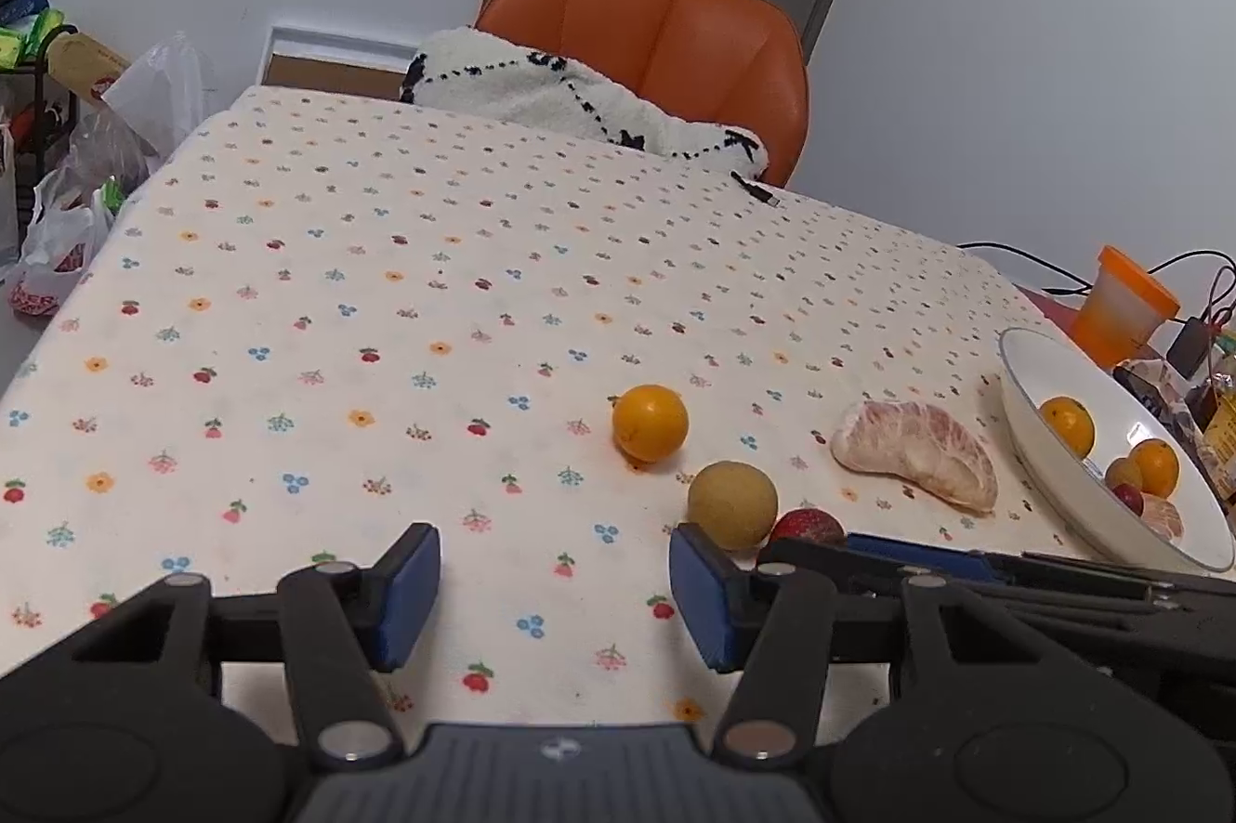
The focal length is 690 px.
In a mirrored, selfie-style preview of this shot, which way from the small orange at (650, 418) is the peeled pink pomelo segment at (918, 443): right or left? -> Left
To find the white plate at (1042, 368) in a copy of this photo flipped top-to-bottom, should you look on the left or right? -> Right
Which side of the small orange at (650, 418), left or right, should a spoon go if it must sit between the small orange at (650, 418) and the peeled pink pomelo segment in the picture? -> Right
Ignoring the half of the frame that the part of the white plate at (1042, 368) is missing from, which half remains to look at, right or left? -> Right
